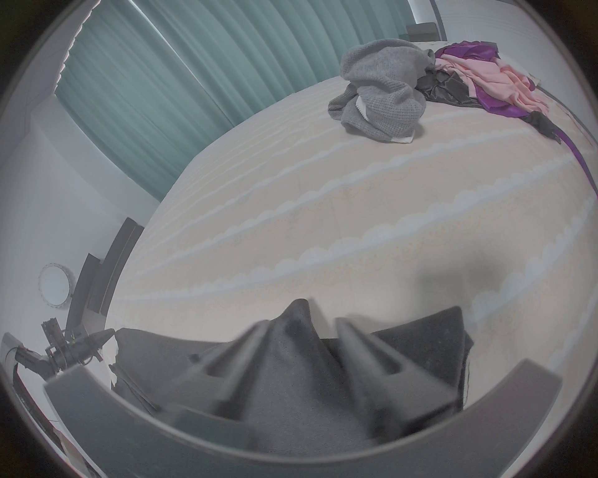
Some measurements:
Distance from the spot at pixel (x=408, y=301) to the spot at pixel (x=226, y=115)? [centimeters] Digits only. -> 166.5
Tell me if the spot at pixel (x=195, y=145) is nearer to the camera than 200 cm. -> Yes.
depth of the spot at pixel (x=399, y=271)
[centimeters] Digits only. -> 10.0
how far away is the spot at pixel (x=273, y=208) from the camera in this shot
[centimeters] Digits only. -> 19.8
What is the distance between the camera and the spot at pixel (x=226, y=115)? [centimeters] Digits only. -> 111.8
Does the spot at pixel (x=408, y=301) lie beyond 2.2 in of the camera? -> Yes.
